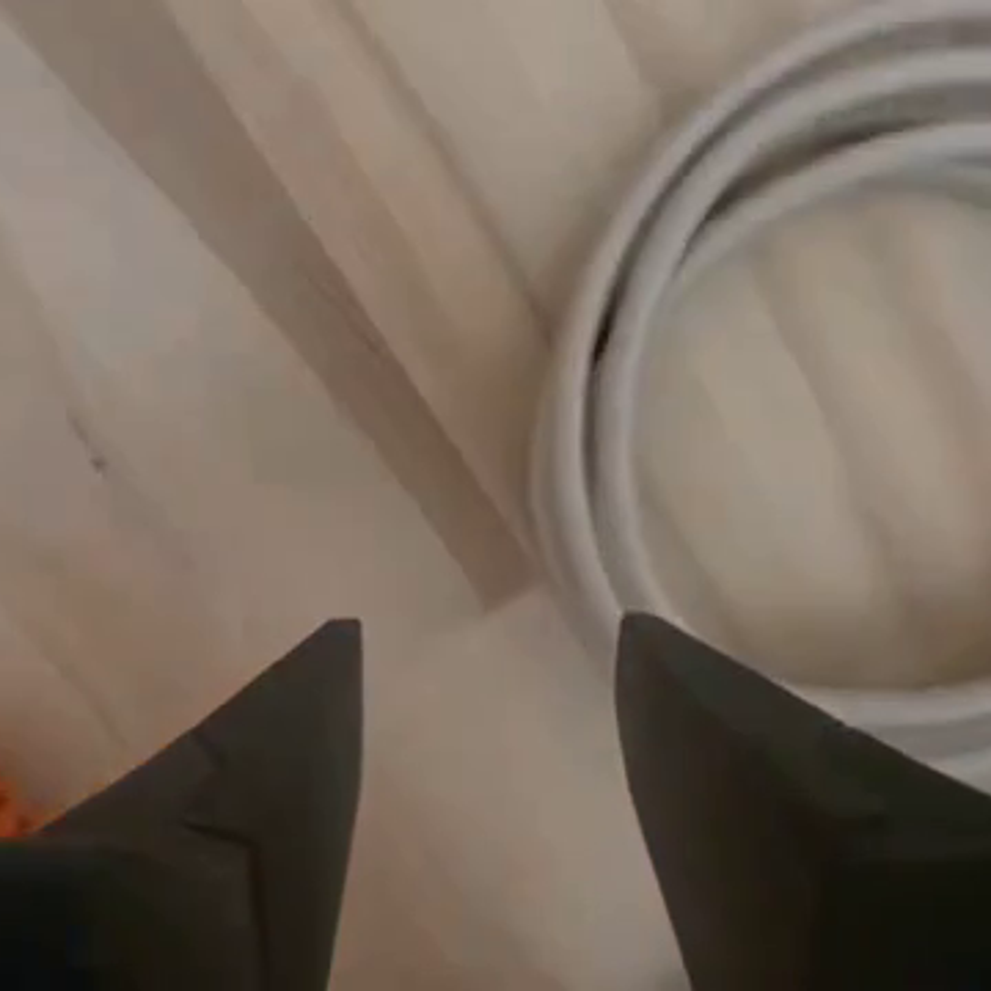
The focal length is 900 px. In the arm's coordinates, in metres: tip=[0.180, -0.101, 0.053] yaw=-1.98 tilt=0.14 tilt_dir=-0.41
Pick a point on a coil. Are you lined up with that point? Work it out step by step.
Coil: at (970, 414)
Where the gripper would land: (463, 513)
Offset right in the image ≈ 0.104 m
Offset up in the image ≈ 0.020 m
Image right, in the arm's axes = (cos(yaw), sin(yaw)) = (cos(-1.98), sin(-1.98)) = (-0.398, -0.917)
Image up, in the arm's axes = (-sin(yaw), cos(yaw)) = (0.917, -0.398)
Move = offset right × image right + offset up × image up = 0.104 × (-0.398, -0.917) + 0.020 × (0.917, -0.398) = (-0.023, -0.103) m
New position = tip + move = (0.180, -0.101) + (-0.023, -0.103) = (0.157, -0.204) m
Distance to move = √((-0.023)² + (-0.103)²) = 0.106 m
Lined up (within 0.02 m)? 0.106 ≥ 0.02, so no
